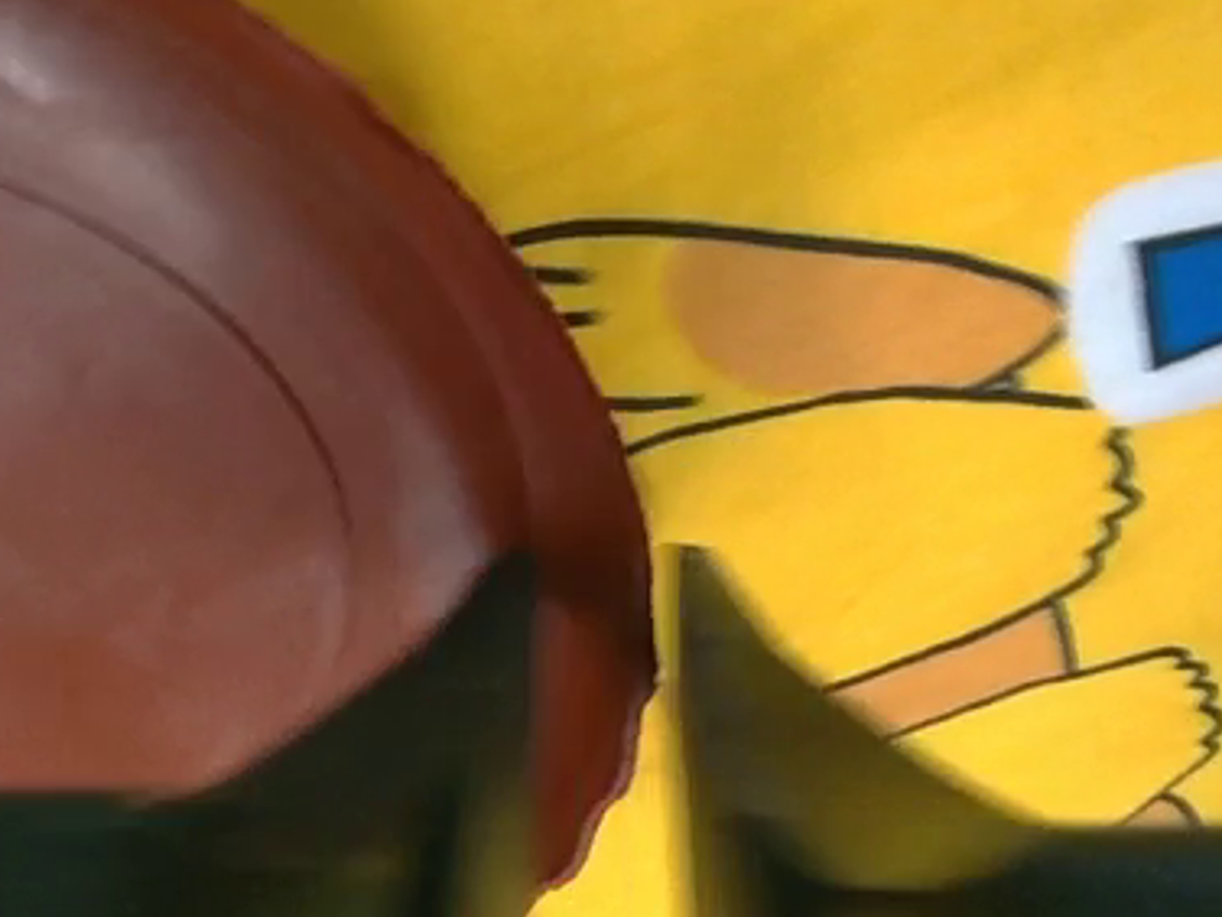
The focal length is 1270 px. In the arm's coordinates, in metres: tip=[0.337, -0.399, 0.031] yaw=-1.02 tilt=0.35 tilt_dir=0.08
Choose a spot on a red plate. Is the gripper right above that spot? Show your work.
Red plate: at (37, 395)
Going straight down, the gripper lands at: (600, 575)
Offset right in the image ≈ -0.056 m
Offset up in the image ≈ 0.032 m
Image right, in the arm's axes = (cos(yaw), sin(yaw)) = (cos(-1.02), sin(-1.02)) = (0.523, -0.852)
Image up, in the arm's axes = (-sin(yaw), cos(yaw)) = (0.852, 0.523)
Move = offset right × image right + offset up × image up = -0.056 × (0.523, -0.852) + 0.032 × (0.852, 0.523) = (-0.002, 0.064) m
Target = tip + move = (0.337, -0.399) + (-0.002, 0.064) = (0.335, -0.335) m
Distance to move = √((-0.002)² + 0.064²) = 0.064 m
Lined up (within 0.02 m)? 0.064 ≥ 0.02, so no
